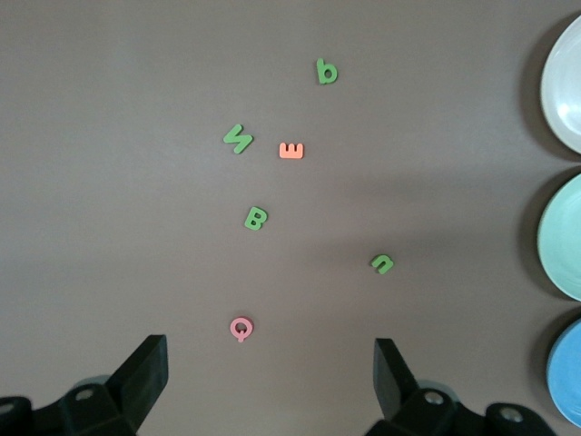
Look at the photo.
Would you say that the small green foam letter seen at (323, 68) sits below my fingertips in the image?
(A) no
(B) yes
(A)
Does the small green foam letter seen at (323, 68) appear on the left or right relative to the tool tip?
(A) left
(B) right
(B)
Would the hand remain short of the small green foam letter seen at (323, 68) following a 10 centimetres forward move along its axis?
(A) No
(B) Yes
(B)
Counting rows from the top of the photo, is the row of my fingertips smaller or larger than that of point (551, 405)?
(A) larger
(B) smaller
(B)
